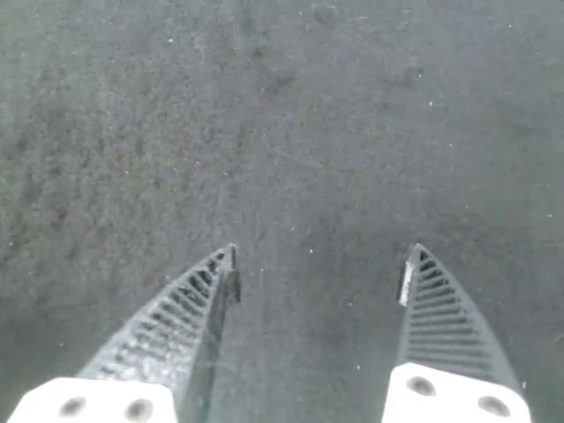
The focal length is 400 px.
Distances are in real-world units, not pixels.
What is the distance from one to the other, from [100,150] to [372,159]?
0.403 ft

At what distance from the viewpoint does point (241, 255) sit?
16.8cm

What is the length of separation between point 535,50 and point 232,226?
0.514 feet

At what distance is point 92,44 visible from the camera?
0.648 ft

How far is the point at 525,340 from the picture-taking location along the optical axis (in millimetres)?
152

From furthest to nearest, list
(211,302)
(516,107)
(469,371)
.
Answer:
1. (516,107)
2. (211,302)
3. (469,371)

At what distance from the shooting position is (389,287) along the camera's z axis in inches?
6.31

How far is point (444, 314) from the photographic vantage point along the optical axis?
9.9 centimetres

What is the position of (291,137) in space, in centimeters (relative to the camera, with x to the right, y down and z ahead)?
(0.6, -3.1, 17.8)

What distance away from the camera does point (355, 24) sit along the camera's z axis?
18.9 centimetres

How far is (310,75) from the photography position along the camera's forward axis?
18.5 cm

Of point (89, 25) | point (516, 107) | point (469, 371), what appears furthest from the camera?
point (89, 25)

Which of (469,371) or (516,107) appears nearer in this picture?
(469,371)

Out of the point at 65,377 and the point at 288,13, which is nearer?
the point at 65,377

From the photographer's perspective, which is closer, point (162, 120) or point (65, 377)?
point (65, 377)

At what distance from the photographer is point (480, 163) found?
0.556 ft

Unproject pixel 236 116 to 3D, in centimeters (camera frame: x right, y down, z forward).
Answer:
(-1.8, -4.1, 18.3)

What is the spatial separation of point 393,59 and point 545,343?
5.21 inches

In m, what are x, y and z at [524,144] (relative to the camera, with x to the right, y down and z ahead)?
(0.105, -0.026, 0.170)

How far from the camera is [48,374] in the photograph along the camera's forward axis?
0.534ft

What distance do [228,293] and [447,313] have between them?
6.0cm

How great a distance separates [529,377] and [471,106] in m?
0.111

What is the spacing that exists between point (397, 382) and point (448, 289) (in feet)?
0.129
